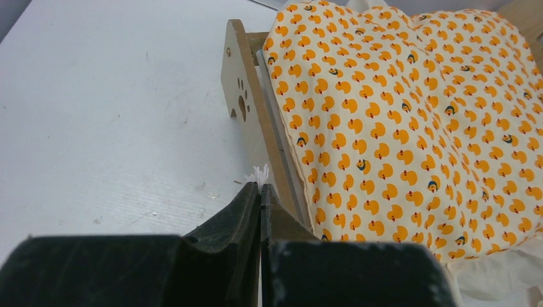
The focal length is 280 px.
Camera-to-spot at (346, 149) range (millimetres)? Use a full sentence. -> The distance from the camera to the spot at (346, 149) is 283 mm.
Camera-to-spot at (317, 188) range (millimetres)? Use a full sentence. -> The distance from the camera to the spot at (317, 188) is 293 mm.
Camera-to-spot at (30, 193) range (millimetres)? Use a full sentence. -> The distance from the camera to the spot at (30, 193) is 354 mm.
